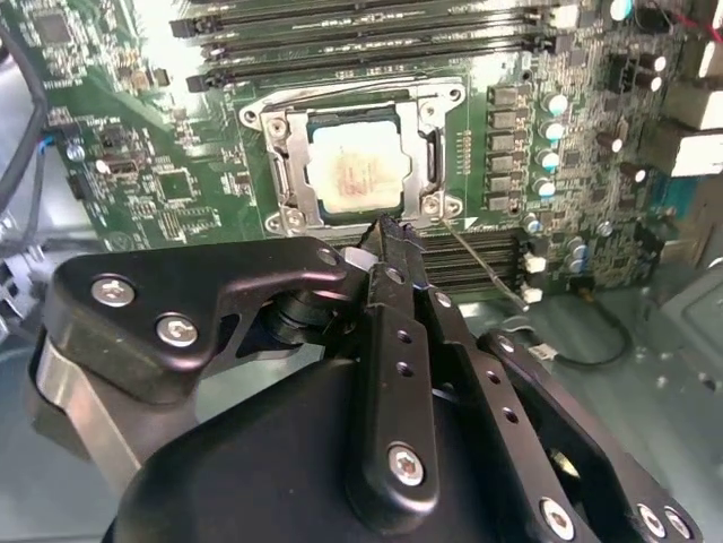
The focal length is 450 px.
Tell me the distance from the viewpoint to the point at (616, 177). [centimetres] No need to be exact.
22 centimetres
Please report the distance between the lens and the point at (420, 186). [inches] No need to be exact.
9 inches
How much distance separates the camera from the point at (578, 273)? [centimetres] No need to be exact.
25 centimetres
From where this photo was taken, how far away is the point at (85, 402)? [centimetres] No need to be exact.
7 centimetres
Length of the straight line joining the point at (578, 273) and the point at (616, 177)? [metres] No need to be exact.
0.06 metres
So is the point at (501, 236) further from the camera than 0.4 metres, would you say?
no
